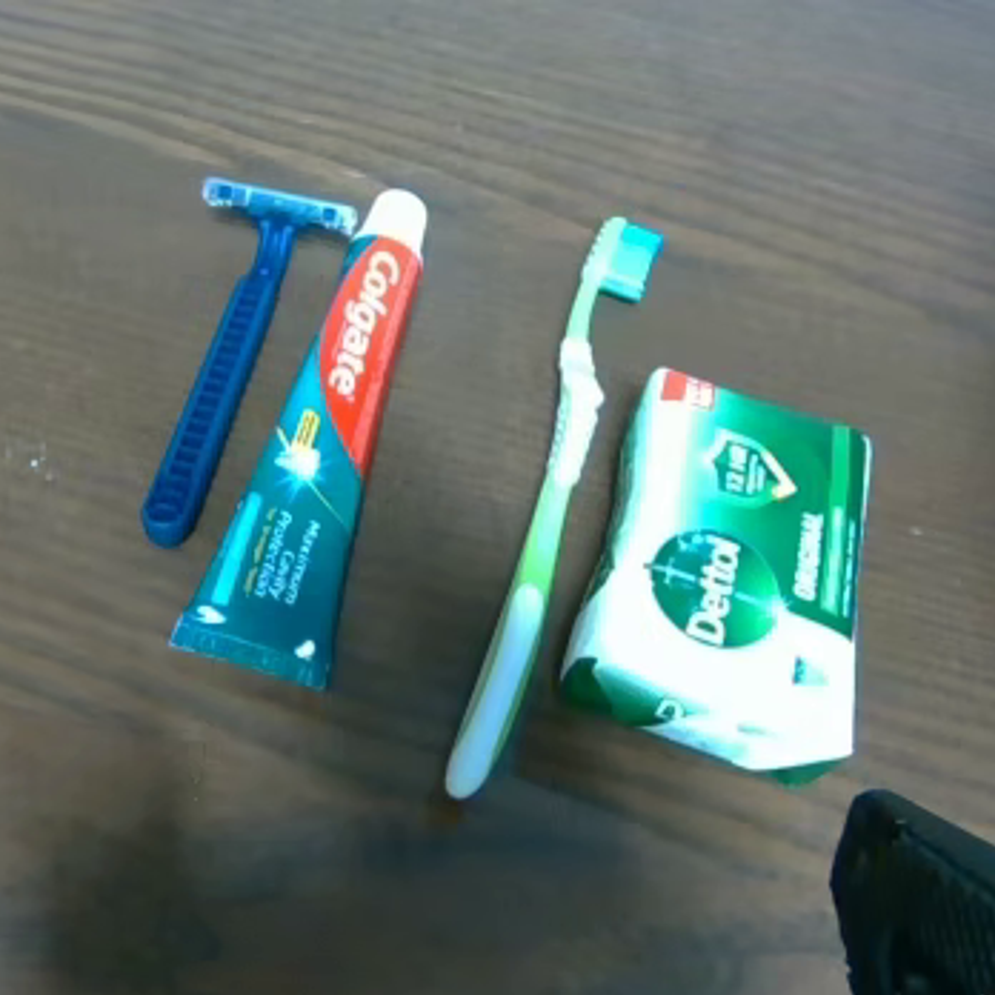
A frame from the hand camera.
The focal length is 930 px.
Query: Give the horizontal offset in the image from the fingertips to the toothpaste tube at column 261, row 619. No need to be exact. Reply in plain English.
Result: Measured sideways from the fingers, the position of the toothpaste tube at column 261, row 619 is 24 millimetres left.
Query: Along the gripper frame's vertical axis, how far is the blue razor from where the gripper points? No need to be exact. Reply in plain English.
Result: Looking through the wrist camera, the vertical separation between the gripper's forward line and the blue razor is 33 millimetres up.
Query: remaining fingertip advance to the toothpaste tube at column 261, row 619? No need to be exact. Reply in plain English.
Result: Along the gripper's pointing direction, the toothpaste tube at column 261, row 619 lies ahead of the fingertips by 102 millimetres.
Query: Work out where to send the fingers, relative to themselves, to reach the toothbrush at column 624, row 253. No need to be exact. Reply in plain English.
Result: For the tool tip to get to the toothbrush at column 624, row 253, move it 75 millimetres right, 21 millimetres up and 213 millimetres forward.
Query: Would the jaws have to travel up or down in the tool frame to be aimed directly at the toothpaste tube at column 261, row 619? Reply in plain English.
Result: For pointing at the toothpaste tube at column 261, row 619, the required vertical shift in the end effector's frame is down.
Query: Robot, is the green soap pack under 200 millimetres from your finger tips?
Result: yes
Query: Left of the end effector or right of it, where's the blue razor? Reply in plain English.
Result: With respect to the fingers, the blue razor is located on the left.
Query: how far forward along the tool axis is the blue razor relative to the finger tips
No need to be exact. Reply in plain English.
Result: Depth-wise, along the approach, the blue razor lies in front of the fingers by 212 millimetres.
